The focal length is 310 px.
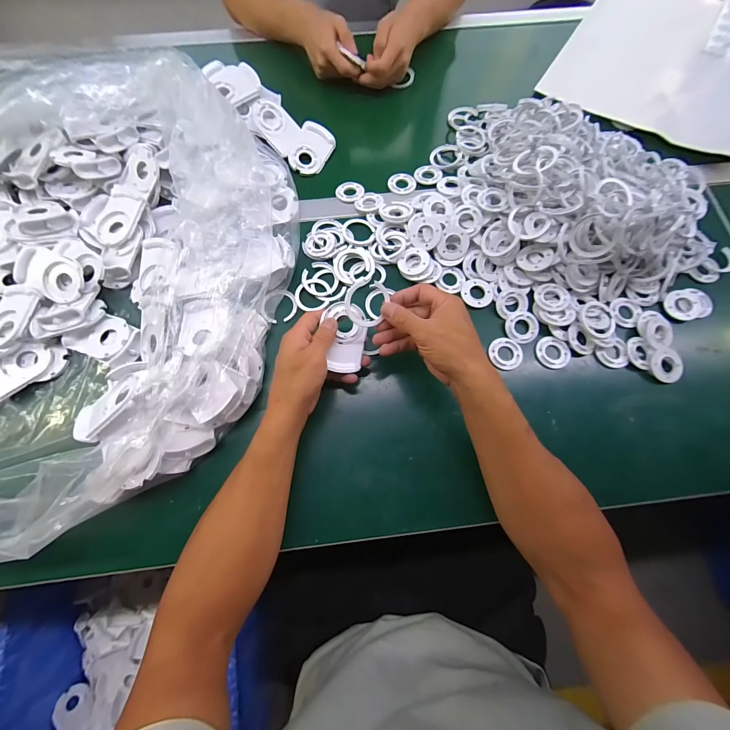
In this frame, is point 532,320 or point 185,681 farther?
point 532,320

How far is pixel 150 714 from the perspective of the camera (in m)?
0.223

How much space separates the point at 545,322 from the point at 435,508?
0.282 meters

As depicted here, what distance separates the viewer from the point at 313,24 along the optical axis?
512 millimetres

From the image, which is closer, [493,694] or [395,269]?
[493,694]

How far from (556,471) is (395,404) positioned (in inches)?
7.23

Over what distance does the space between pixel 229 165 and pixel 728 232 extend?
0.721m

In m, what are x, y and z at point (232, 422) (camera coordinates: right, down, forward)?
(-0.162, 0.071, 0.380)

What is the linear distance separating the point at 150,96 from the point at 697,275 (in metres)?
0.834

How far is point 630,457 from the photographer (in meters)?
0.395

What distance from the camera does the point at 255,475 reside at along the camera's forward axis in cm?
31.7

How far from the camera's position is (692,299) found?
432 millimetres

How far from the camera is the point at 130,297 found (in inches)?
17.15

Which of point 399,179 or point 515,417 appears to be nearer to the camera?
point 515,417

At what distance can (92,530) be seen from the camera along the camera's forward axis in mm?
374

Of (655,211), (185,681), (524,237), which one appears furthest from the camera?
(524,237)

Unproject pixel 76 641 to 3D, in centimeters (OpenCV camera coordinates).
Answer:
(-60.4, 57.9, 65.1)

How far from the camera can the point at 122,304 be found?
0.433 metres

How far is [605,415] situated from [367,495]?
31.7 centimetres

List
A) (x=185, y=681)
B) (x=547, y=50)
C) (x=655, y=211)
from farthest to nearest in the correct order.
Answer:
1. (x=547, y=50)
2. (x=655, y=211)
3. (x=185, y=681)

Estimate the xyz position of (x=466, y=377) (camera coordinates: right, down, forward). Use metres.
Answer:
(0.099, 0.012, 0.303)

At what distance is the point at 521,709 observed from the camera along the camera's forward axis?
254 mm

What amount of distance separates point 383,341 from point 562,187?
307 mm
